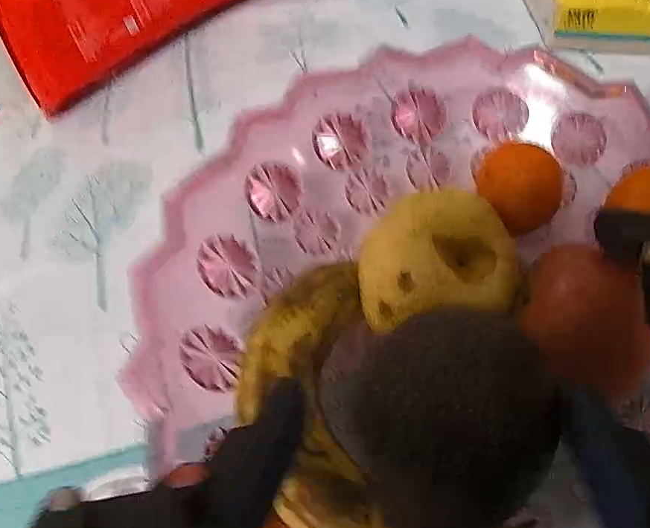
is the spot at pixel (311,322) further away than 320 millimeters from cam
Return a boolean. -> False
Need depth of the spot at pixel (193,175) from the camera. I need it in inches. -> It's roughly 8.1 inches from the lens.
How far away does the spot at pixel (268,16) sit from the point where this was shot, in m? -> Approximately 0.384 meters.
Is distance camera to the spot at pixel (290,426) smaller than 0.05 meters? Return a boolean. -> False
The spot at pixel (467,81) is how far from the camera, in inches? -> About 8.6 inches.
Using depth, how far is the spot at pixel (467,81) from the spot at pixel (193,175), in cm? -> roughly 14.6 centimeters
